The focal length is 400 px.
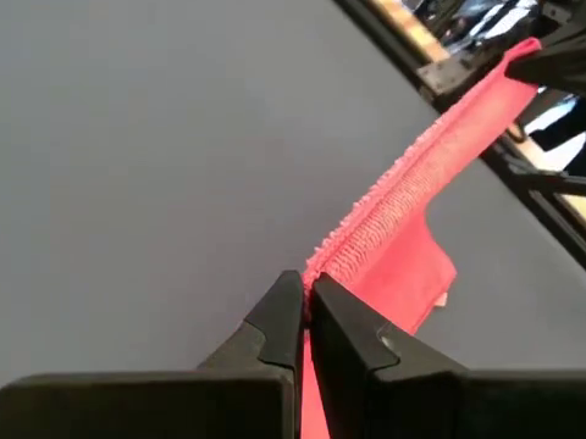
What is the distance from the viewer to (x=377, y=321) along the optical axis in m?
0.076

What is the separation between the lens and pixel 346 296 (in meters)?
0.089

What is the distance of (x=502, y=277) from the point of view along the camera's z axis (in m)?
0.473

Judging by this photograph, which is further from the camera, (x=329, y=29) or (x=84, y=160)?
(x=329, y=29)

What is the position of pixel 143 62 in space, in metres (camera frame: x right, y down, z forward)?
(-0.158, -0.166, 0.408)

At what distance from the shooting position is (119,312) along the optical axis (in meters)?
0.277

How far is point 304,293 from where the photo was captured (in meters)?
0.093

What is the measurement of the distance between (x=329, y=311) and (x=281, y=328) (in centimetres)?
1.3

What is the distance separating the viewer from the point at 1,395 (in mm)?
34

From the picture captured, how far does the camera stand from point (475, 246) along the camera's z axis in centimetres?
48.1

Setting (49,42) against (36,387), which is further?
(49,42)

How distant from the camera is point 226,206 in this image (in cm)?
36.5

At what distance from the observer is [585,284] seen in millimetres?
538

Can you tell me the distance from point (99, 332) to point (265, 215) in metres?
0.178

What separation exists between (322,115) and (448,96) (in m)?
0.221

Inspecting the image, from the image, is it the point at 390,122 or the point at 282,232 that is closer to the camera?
the point at 282,232

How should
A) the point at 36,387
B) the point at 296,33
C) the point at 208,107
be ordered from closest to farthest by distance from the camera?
the point at 36,387 → the point at 208,107 → the point at 296,33

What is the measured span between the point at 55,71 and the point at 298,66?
29.2cm

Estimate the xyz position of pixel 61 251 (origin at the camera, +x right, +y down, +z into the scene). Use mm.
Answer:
(-170, 24, 279)

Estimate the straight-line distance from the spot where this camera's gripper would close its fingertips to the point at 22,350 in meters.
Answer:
0.226

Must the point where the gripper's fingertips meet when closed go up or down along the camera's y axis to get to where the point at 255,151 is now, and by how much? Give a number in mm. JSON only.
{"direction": "up", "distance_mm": 92}

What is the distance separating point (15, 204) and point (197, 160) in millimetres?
157

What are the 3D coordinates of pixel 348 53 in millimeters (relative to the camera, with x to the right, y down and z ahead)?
(81, -247, 594)

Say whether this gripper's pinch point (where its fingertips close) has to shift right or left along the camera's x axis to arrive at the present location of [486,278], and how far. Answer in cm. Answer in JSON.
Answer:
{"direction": "right", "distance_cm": 21.6}

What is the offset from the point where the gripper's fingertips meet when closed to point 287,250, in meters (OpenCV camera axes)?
(-0.009, 0.009, 0.260)

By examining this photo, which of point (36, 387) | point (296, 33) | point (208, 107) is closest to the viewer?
point (36, 387)

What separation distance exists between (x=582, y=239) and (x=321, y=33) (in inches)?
18.44
